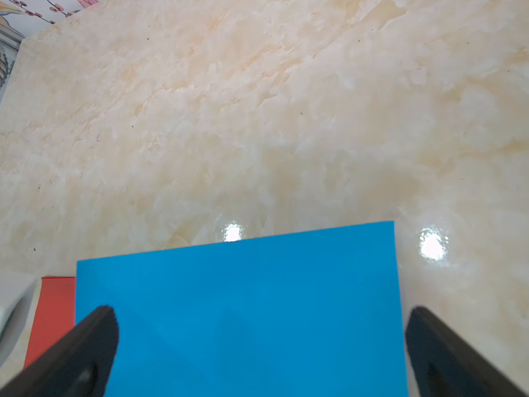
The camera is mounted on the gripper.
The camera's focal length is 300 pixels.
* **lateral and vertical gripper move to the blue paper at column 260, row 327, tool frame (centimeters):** 0.2 to the left and 7.3 down
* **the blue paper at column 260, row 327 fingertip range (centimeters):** 9.1
